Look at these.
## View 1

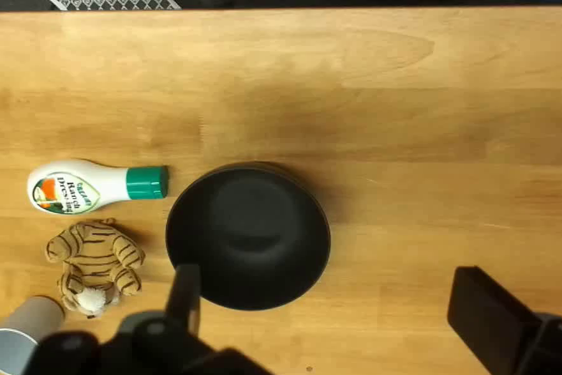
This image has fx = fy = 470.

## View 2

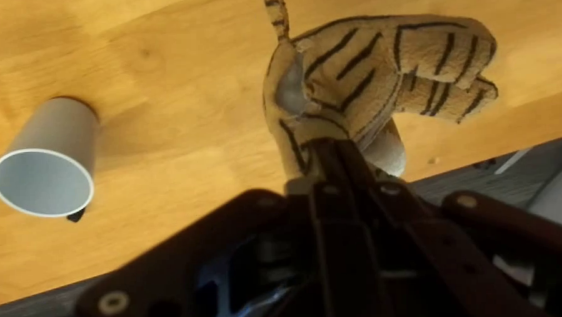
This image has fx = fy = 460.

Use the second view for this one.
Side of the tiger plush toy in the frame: right.
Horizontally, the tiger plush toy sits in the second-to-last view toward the left.
